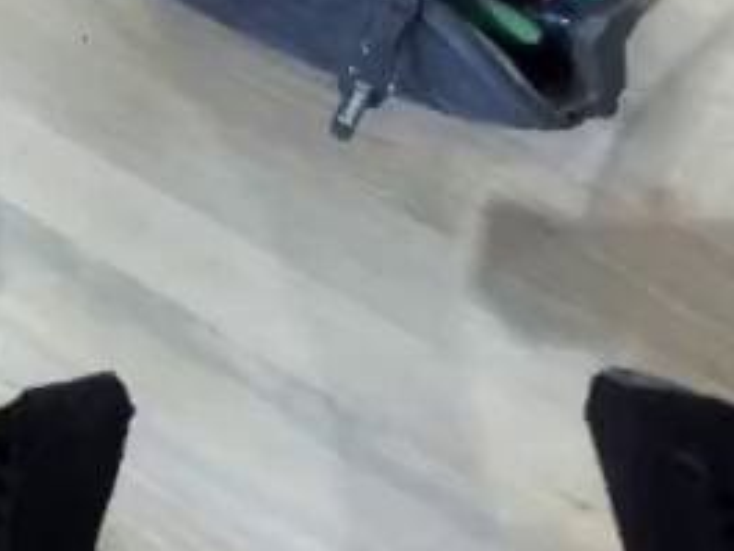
<question>What distance separates the green pen at (511,17) from the camera, in cm?</question>
<answer>33.1cm</answer>
<question>What distance separates the spot at pixel (602,521) from the camera, in cm?</question>
<answer>41.5cm</answer>
<question>What distance separates the spot at pixel (367,250) from the camera, in cm?</question>
<answer>43.1cm</answer>
<question>What distance separates the spot at pixel (51,303) from the camera, in cm?</question>
<answer>50.0cm</answer>
<question>What distance separates the spot at pixel (173,67) from the camera, in cm?</question>
<answer>44.9cm</answer>
